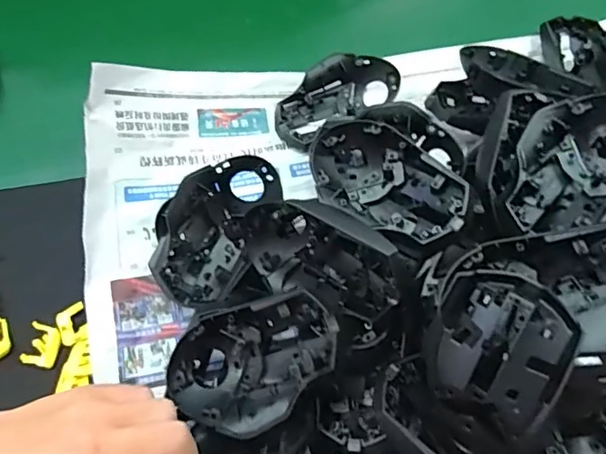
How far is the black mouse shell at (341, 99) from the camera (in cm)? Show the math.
Edges: (276, 134), (393, 64)
Real size ≈ 12.5 cm
Size in pixels = √((393 - 276)² + (134 - 64)²) = 136 px
Focal length ≈ 530 px
Depth = focal length × real size / size in pixels = 530 × 12.5 / 136 = 48.7 cm
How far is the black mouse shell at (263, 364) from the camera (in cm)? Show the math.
Edges: (167, 367), (336, 367)
Real size ≈ 11.0 cm
Size in pixels = 336 - 167 = 169 px
Depth = focal length × real size / size in pixels = 530 × 11.0 / 169 = 34.5 cm
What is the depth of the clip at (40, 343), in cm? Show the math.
Edges: (49, 325), (37, 368)
Real size ≈ 3.4 cm
Size in pixels = √((49 - 37)² + (368 - 325)²) = 45 px
Depth = focal length × real size / size in pixels = 530 × 3.4 / 45 = 40.0 cm
